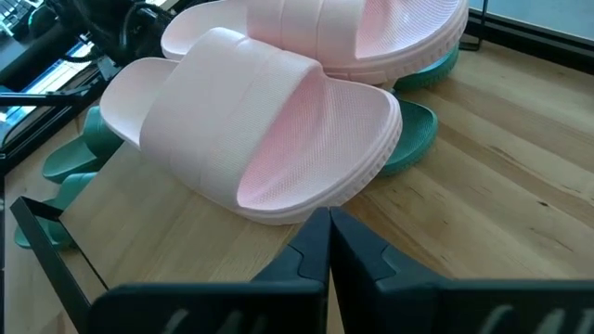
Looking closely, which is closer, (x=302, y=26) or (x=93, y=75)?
(x=302, y=26)

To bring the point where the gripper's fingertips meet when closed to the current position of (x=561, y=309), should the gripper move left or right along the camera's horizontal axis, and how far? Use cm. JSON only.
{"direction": "right", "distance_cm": 2.0}

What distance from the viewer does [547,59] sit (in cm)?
32.3

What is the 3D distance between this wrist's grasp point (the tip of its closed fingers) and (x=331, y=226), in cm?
2.1

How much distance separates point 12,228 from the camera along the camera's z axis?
1.730 ft

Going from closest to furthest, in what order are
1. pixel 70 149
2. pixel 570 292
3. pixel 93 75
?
pixel 570 292
pixel 70 149
pixel 93 75

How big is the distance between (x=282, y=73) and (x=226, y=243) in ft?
0.35

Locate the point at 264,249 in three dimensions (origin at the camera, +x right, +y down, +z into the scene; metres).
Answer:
(-0.022, 0.047, 0.173)

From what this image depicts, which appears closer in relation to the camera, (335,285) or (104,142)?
(335,285)

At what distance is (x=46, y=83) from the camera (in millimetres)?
792

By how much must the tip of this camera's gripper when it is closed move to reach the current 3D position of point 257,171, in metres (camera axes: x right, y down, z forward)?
(-0.035, -0.017, 0.052)

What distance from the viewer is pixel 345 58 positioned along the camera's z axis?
0.18 meters

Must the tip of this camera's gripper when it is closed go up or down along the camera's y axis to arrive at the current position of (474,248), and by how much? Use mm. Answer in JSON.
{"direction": "down", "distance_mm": 52}

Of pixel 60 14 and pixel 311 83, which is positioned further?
pixel 60 14

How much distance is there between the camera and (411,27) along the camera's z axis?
0.18 meters

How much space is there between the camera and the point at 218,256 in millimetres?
182

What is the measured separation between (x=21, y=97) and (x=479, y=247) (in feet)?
2.63

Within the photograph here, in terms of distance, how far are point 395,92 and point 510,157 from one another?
144 mm

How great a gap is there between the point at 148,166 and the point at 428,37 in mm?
221

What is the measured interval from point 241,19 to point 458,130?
0.24 m

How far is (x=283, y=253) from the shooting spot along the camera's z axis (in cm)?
7.0

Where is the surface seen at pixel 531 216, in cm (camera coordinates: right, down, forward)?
(19.8, 4.2, 25.8)

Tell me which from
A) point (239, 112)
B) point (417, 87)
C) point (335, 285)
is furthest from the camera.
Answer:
point (417, 87)

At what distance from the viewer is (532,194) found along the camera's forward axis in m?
0.27

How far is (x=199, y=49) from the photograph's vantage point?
17.3 cm

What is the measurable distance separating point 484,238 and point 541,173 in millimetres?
82

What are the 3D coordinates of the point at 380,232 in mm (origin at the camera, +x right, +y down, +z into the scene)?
(77, 64, 297)
